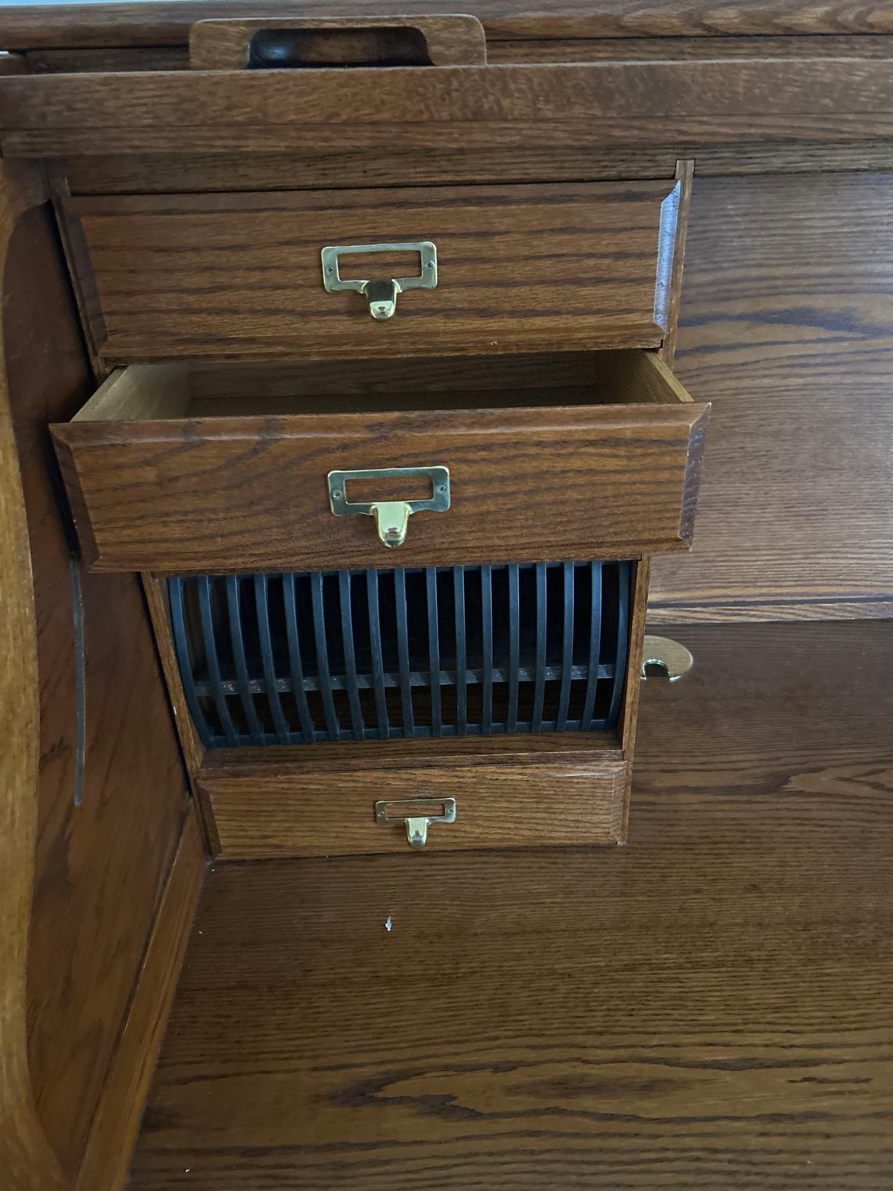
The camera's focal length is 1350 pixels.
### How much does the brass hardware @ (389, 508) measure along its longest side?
5.8 centimeters

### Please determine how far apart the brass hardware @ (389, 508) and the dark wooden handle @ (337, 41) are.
22.8 centimeters

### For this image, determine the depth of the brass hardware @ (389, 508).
65.4 centimeters

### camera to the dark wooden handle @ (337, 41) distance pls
65.4 centimeters

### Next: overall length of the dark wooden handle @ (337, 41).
14.2 centimeters

